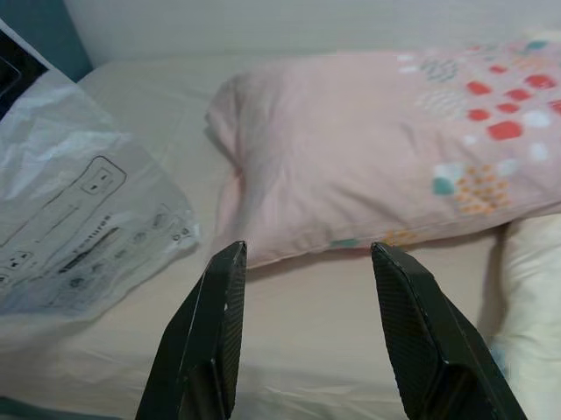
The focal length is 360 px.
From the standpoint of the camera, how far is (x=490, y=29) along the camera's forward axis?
856 millimetres

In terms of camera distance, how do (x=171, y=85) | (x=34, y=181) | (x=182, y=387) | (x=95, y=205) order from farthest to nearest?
(x=171, y=85)
(x=95, y=205)
(x=34, y=181)
(x=182, y=387)

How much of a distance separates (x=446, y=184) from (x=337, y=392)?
25.2 cm

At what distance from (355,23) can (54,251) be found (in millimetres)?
853

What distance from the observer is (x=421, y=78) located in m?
0.469

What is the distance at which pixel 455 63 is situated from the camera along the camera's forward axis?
1.589 ft

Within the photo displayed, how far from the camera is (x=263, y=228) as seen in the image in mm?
379

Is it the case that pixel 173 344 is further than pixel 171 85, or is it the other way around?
pixel 171 85

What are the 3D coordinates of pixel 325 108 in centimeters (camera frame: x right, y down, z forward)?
(5.6, -12.5, 44.9)

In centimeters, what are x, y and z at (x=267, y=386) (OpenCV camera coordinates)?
(-1.5, 20.0, 40.1)

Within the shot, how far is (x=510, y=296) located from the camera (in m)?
0.365

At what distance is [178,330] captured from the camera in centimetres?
7.4

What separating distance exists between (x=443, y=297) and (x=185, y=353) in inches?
2.24

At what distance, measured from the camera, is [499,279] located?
0.420 m

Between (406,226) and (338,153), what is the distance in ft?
0.361

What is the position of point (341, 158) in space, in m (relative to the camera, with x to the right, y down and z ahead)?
(0.067, -0.055, 0.398)

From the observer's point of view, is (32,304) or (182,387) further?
(32,304)

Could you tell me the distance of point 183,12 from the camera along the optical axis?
94.0 centimetres

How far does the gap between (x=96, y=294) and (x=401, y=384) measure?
1.324ft

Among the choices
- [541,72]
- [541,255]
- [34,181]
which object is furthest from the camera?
[541,72]

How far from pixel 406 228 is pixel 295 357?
0.188 metres

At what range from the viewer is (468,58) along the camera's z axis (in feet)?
1.625

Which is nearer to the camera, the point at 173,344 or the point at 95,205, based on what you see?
the point at 173,344
